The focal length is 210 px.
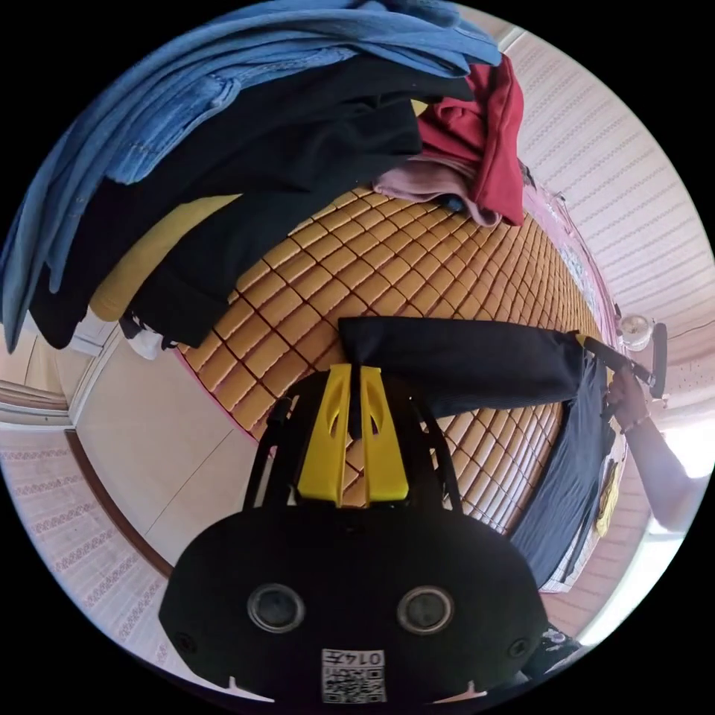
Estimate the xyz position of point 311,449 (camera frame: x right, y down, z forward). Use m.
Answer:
(-0.018, 0.031, 0.073)

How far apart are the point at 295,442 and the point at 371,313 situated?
0.120 m

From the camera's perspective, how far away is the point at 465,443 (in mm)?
182

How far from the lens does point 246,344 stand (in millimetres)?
137

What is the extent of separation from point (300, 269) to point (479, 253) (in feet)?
0.719

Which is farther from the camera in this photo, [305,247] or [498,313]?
[498,313]

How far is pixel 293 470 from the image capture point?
0.065 meters

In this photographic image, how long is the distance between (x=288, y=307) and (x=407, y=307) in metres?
0.098

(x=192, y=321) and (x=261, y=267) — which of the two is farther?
(x=261, y=267)

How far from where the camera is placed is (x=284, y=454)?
0.228 ft

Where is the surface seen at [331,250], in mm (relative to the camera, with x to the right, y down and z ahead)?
(-25, -100, 166)

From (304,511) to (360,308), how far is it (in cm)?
14.3

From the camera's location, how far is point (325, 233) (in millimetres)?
168

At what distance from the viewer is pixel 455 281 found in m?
0.197

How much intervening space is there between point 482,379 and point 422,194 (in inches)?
8.50

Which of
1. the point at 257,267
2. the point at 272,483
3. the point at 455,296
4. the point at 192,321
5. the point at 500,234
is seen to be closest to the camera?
the point at 272,483

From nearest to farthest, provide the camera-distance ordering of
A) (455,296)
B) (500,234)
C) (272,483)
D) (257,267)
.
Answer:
(272,483)
(257,267)
(455,296)
(500,234)

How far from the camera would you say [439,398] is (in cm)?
17.1

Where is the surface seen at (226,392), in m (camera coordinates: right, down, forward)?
(-0.094, 0.019, 0.129)

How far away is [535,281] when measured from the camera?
260 mm

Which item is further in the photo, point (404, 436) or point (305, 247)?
point (305, 247)

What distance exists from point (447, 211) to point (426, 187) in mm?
65

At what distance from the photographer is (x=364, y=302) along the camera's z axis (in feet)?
0.543
